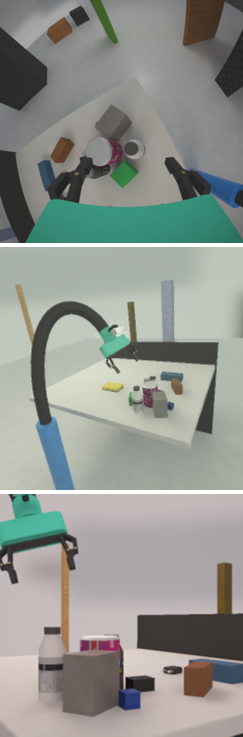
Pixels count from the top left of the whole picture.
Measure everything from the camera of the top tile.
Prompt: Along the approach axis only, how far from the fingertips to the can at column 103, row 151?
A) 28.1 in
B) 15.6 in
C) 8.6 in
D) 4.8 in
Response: D)

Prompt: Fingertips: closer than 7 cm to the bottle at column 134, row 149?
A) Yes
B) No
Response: B)

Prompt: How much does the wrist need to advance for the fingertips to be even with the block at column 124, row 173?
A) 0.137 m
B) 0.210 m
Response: A)

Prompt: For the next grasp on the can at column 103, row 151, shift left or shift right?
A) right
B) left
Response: B)

